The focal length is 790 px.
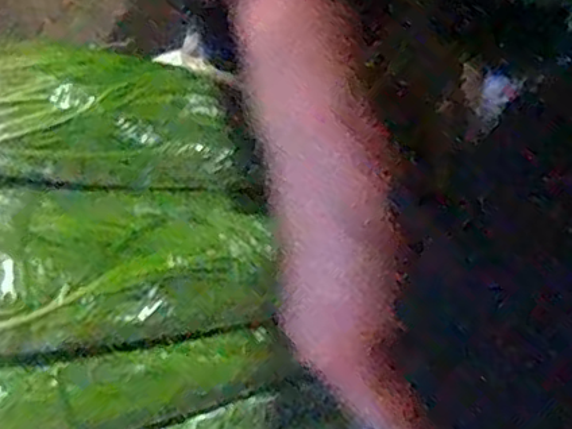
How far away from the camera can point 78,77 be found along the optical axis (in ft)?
1.499

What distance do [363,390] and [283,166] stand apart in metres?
0.089

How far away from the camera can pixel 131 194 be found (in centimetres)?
50.5

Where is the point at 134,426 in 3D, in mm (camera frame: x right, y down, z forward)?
(-89, 124, 466)

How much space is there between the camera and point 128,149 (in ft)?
1.579

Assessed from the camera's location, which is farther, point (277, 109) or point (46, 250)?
point (46, 250)

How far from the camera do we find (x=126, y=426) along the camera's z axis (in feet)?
1.520

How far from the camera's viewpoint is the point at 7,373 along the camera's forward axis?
0.410m

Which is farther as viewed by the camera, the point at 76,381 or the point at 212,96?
the point at 212,96

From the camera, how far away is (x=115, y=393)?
0.444m

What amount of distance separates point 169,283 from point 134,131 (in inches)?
4.21

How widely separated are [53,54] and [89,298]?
0.154 m

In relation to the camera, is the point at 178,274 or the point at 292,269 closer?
the point at 292,269

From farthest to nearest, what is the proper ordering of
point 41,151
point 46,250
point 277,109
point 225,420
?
point 225,420, point 41,151, point 46,250, point 277,109

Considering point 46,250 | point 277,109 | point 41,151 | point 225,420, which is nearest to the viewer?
point 277,109

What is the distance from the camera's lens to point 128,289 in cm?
40.9

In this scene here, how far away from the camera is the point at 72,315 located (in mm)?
394

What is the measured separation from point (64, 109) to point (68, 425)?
0.178 metres

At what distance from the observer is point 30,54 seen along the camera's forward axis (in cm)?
45.0

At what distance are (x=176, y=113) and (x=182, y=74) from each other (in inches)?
1.07

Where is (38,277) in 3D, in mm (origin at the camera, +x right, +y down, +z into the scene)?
(-123, 31, 387)

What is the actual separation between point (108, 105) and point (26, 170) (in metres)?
0.064

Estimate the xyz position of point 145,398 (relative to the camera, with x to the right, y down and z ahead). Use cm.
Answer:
(-8.2, 10.5, 45.7)
